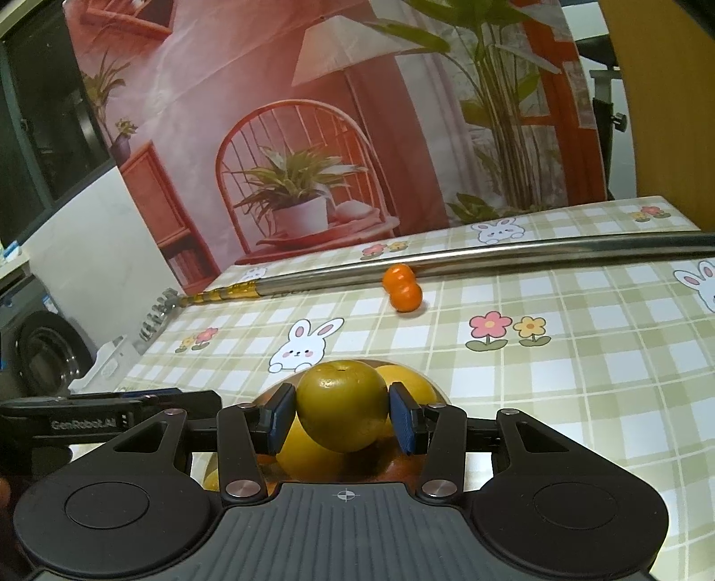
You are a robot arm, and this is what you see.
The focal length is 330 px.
Which one is closer to the lens, the spot at pixel (x=479, y=238) or the spot at pixel (x=583, y=296), in this image?
1. the spot at pixel (x=479, y=238)
2. the spot at pixel (x=583, y=296)
-> 2. the spot at pixel (x=583, y=296)
Please tell me the depth of the spot at pixel (x=321, y=184) as seen from the camera.
1. 623.3 cm
2. 305.0 cm
3. 149.2 cm
4. 73.0 cm
-> 4. 73.0 cm
Who is nearer to the camera, the spot at pixel (x=474, y=280) or the spot at pixel (x=426, y=55)?
1. the spot at pixel (x=426, y=55)
2. the spot at pixel (x=474, y=280)
-> 2. the spot at pixel (x=474, y=280)
When you look at this picture and think about how far things are from the camera, which would you say is nearer, the spot at pixel (x=90, y=242) or the spot at pixel (x=234, y=113)?
1. the spot at pixel (x=90, y=242)
2. the spot at pixel (x=234, y=113)
-> 2. the spot at pixel (x=234, y=113)
The spot at pixel (x=234, y=113) and the spot at pixel (x=479, y=238): distance?
1. 61.7 cm
2. 33.9 cm
-> 1. 61.7 cm
